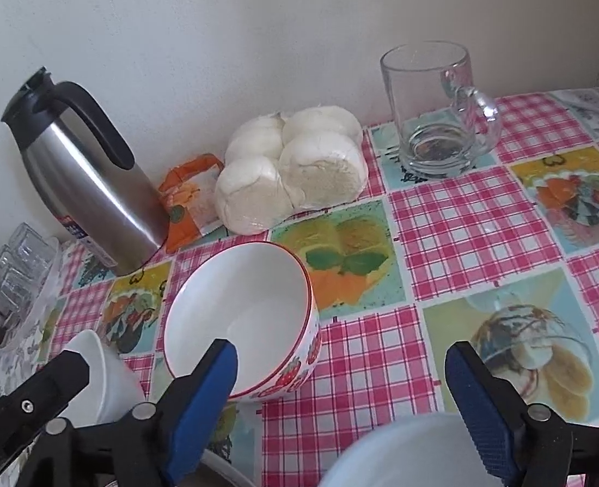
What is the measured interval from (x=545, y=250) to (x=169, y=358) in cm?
28.6

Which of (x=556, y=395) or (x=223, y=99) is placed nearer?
(x=556, y=395)

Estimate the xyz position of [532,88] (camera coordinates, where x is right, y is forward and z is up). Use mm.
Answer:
(328, 358, 230)

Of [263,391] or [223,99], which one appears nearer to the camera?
[263,391]

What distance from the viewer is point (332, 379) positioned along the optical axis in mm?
219

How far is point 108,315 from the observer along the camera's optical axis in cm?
36.8

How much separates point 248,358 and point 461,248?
0.611ft

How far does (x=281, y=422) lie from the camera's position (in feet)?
0.694

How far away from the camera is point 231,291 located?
0.259m

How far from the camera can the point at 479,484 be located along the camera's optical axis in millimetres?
118

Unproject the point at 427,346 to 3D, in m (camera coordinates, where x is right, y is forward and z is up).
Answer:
(0.085, 0.206, -0.069)

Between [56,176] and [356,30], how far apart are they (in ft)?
1.283

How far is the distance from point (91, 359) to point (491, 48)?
593 millimetres

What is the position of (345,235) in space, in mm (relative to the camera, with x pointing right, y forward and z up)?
(41, 296, 7)

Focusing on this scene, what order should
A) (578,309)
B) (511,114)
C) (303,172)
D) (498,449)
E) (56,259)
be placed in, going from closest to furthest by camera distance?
1. (498,449)
2. (578,309)
3. (303,172)
4. (511,114)
5. (56,259)

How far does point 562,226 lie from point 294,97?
0.350m

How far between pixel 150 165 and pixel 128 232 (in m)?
0.152

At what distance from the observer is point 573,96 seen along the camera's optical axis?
299 millimetres

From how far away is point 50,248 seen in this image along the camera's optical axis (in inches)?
21.42

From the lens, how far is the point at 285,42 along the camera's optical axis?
0.359m

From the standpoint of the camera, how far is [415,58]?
0.865 ft

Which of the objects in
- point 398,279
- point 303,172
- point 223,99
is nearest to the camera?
point 398,279

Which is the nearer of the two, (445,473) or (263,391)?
(445,473)
